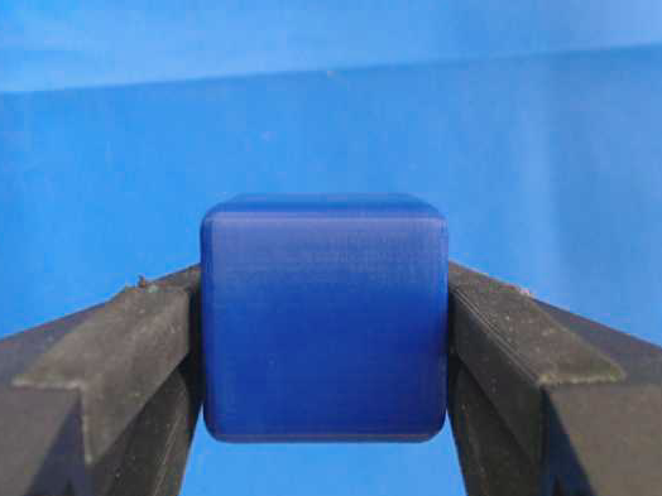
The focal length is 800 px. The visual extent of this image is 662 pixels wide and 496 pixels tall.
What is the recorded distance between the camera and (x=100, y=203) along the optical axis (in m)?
0.368

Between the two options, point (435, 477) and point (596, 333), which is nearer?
point (596, 333)

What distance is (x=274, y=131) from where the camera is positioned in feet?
1.201

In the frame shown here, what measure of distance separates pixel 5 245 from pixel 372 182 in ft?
0.566

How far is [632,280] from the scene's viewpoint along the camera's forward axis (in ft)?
1.222

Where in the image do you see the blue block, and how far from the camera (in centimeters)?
[324, 316], 12.9 centimeters

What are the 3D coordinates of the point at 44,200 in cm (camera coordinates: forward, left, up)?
(36.8, 13.2, 2.2)

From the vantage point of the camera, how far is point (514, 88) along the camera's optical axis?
0.364 metres

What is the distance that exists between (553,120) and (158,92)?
7.07 inches

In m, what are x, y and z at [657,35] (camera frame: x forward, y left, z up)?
(0.361, -0.146, 0.095)

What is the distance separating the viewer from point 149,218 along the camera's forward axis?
0.369 meters

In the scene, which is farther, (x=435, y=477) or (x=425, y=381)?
(x=435, y=477)

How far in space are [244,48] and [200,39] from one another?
0.067ft

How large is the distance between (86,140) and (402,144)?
144 millimetres

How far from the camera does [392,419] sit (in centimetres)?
13.1

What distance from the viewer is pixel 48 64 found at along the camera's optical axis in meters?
0.363

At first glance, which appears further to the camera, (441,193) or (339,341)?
(441,193)

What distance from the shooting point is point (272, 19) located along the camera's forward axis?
0.361 metres
